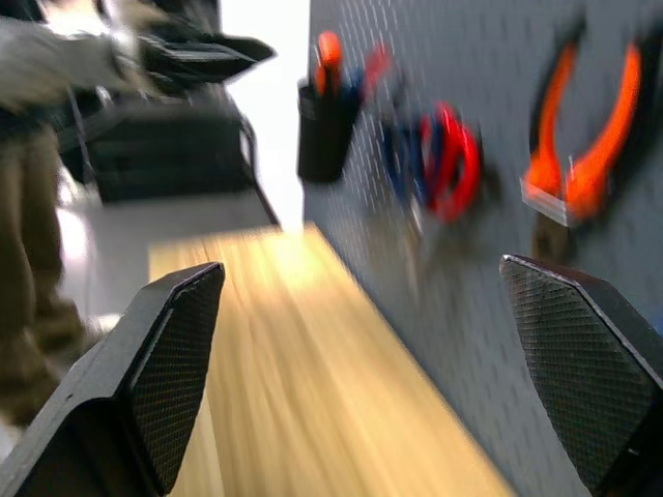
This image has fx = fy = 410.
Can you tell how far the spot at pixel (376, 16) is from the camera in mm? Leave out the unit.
451
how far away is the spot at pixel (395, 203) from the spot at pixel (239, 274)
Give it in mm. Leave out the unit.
268
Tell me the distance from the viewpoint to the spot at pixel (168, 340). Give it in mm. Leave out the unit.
70
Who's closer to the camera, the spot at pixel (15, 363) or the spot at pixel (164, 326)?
spot at pixel (164, 326)
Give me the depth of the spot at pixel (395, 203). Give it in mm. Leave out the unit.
483
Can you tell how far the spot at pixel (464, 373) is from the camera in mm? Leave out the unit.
413
